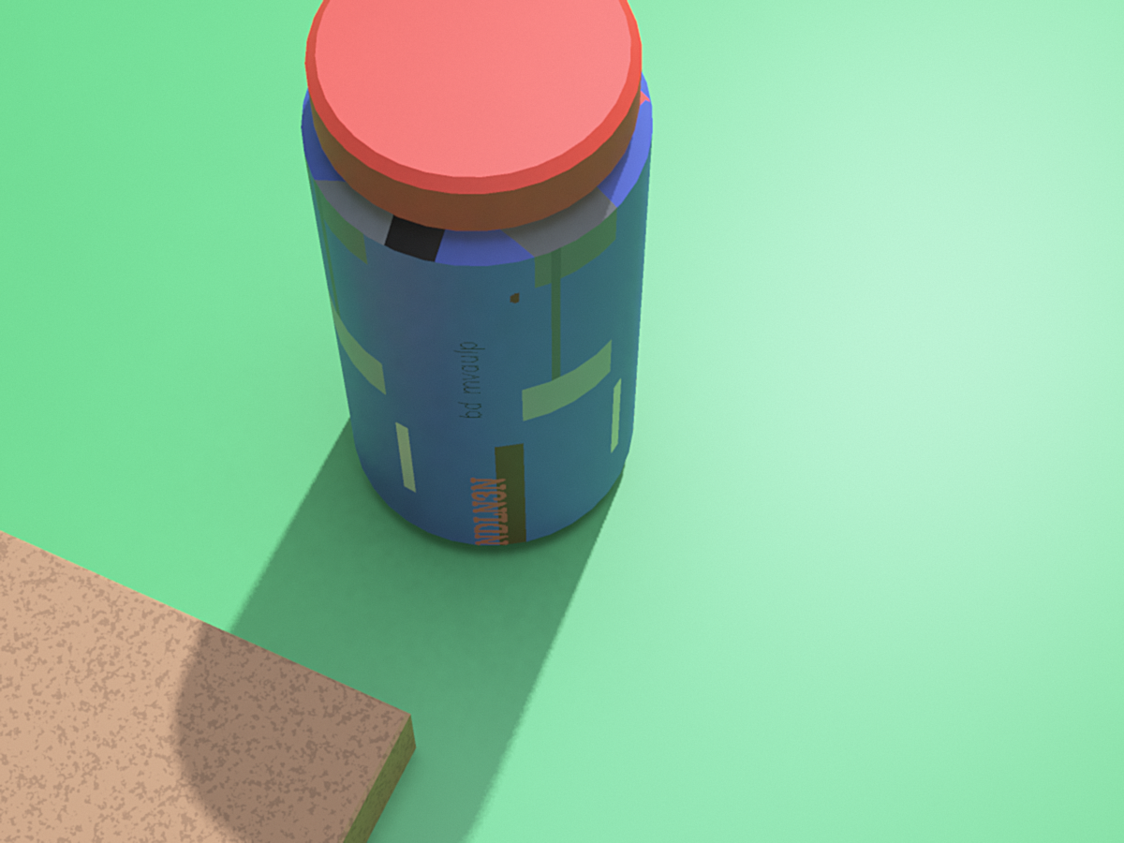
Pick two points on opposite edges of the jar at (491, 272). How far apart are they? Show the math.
Actual size ≈ 5.9 cm
Endpoints: (325, 272), (643, 272)
Apparent size = 643 − 325 = 318 px
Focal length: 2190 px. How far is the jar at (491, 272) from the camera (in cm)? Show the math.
Depth = focal length × actual size ÷ apparent size = 2190 × 5.9 ÷ 318 = 40.6 cm
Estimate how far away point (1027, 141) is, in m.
0.529
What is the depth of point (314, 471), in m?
0.486
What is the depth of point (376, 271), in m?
0.385
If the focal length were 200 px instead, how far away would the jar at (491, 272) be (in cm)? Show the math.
Depth = focal length × actual size ÷ apparent size = 200 × 5.9 ÷ 318 = 3.7 cm
